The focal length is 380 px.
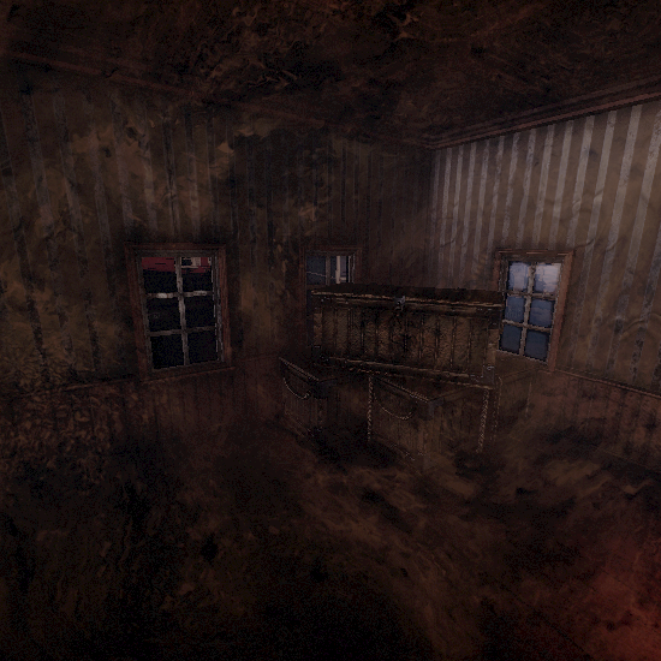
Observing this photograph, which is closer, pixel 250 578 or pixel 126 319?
pixel 250 578

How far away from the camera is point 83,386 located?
4.15 meters

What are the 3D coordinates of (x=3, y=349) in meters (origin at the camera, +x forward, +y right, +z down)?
(3.78, -3.06, 0.18)

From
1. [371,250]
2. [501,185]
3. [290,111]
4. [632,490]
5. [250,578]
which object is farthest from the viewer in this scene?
[371,250]

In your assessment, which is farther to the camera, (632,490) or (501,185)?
(501,185)

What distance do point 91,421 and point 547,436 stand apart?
17.5 feet

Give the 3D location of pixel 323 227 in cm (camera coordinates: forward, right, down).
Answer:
(534, -7, -141)

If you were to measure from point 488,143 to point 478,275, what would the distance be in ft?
5.90

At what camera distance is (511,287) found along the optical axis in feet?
169

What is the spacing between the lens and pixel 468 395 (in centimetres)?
407

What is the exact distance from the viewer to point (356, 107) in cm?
483

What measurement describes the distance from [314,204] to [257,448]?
3191 mm

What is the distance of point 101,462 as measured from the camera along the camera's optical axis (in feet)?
13.9

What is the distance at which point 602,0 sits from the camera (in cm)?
256

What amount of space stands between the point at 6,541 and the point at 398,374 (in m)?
3.66

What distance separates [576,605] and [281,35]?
188 inches

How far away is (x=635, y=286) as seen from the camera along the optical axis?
3.96 m

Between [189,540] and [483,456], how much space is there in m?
3.13

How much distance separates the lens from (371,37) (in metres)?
3.18

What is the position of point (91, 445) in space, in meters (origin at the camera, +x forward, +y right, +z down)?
(4.29, -2.58, 1.25)

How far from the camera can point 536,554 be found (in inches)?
113

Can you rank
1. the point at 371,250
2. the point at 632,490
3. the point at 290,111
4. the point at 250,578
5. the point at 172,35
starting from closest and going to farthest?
the point at 250,578, the point at 172,35, the point at 632,490, the point at 290,111, the point at 371,250

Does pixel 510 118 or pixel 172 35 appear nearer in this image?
pixel 172 35
